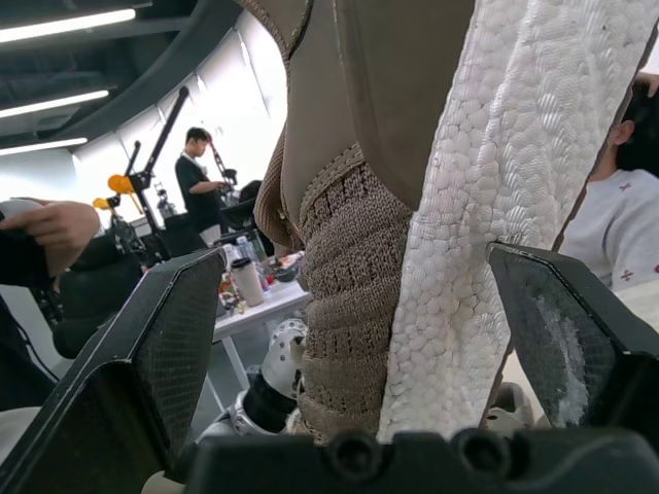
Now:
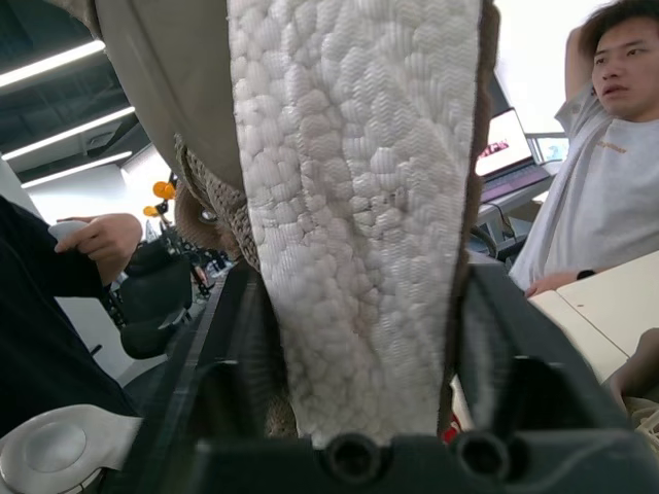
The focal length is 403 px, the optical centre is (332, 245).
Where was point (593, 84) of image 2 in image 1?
hidden
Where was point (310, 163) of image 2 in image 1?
moved
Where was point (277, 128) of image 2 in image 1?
moved
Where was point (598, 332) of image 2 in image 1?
hidden
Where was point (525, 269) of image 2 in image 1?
hidden
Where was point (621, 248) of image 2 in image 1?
hidden
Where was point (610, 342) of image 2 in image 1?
hidden
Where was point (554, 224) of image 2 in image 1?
hidden
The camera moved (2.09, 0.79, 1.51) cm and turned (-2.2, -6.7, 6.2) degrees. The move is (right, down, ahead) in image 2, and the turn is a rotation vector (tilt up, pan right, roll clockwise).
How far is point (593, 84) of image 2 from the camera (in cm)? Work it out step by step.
Same point in image 1: hidden, so can't triangulate
Depth by eye ≈ 88.3 cm
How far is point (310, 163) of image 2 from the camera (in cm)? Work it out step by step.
Same point in image 1: it moved, so can't triangulate
Depth by eye ≈ 6.8 cm
